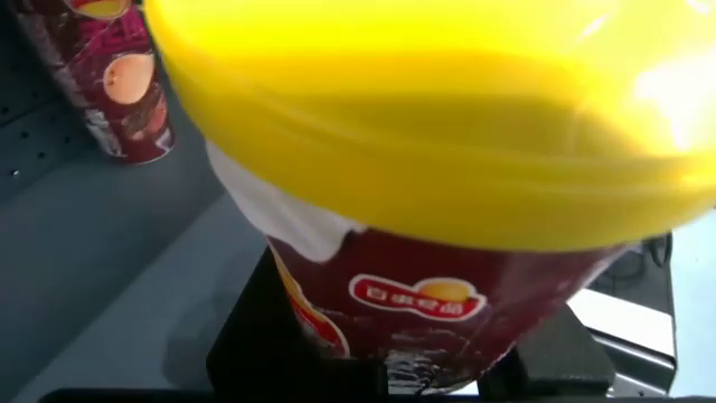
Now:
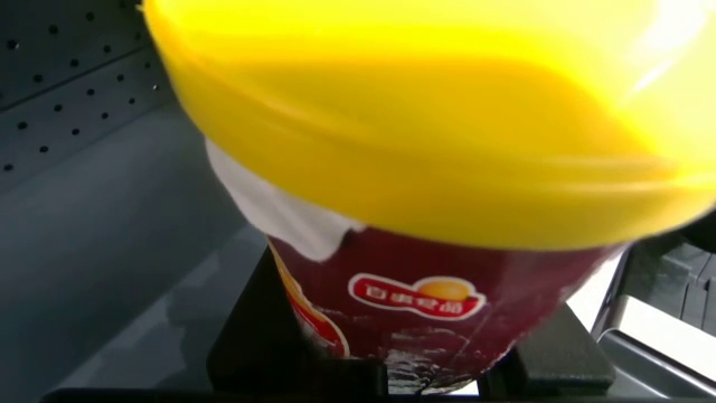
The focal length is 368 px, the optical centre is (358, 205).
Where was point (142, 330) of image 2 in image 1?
[63, 368]
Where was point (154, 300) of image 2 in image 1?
[75, 338]
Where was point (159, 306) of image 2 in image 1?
[80, 342]
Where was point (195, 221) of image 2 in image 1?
[113, 258]
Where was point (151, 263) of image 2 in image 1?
[70, 304]
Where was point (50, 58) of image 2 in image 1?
out of view
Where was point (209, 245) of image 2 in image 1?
[129, 278]
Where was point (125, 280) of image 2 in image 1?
[44, 324]
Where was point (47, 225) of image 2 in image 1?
out of view
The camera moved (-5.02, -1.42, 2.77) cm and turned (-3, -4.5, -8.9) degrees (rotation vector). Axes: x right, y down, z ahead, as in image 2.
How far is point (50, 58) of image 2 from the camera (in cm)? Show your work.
Same point in image 1: out of view, so can't triangulate
Estimated depth ~ 25.1 cm
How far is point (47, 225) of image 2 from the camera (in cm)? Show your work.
Same point in image 1: out of view, so can't triangulate
Estimated depth ~ 24.9 cm
